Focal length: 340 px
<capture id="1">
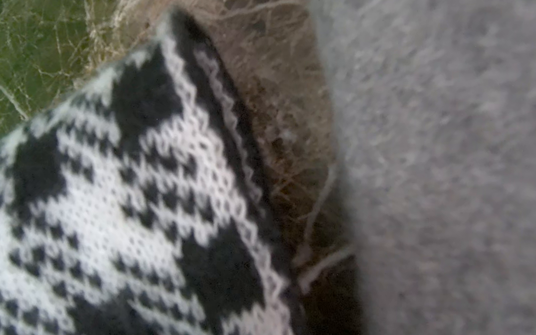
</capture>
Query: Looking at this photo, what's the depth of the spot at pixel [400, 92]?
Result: 64 millimetres.
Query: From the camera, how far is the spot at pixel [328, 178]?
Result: 104 millimetres.
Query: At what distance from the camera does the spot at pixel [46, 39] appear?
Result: 155 millimetres.
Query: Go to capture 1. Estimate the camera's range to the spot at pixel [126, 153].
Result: 85 millimetres.
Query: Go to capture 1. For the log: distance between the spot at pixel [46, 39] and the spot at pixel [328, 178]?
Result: 144 millimetres.
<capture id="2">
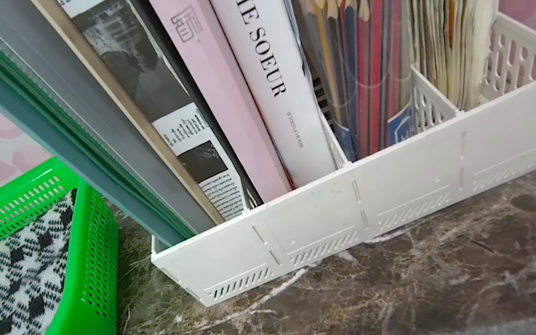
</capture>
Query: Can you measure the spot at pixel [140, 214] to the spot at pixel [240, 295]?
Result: 127 millimetres.
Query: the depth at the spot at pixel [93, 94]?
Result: 210 millimetres.
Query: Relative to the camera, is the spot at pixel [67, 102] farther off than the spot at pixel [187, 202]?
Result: No.
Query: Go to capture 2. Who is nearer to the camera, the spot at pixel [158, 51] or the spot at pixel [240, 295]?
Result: The spot at pixel [158, 51].
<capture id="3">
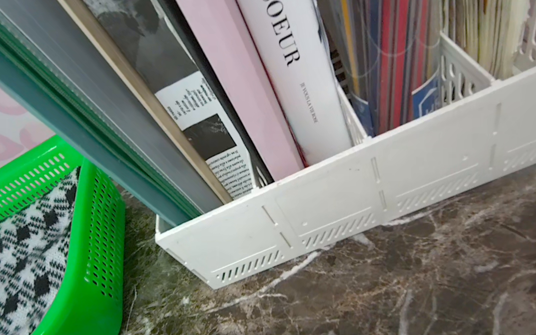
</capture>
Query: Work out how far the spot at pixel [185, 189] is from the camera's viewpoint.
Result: 248 millimetres.
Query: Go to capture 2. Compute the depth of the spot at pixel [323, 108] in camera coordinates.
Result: 315 millimetres.
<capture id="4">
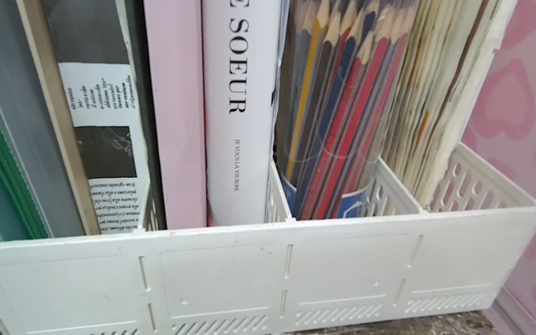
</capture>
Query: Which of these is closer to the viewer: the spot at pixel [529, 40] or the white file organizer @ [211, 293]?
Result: The white file organizer @ [211, 293].
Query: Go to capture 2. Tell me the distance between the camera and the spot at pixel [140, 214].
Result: 235 millimetres.
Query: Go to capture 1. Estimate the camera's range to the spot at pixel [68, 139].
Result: 91 millimetres.
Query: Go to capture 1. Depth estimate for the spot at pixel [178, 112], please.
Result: 82 millimetres.
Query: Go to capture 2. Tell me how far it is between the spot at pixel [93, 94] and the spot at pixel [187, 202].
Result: 107 millimetres.
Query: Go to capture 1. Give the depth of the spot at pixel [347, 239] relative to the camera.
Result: 100 millimetres.
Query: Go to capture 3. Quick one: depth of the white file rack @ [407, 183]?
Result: 247 millimetres.
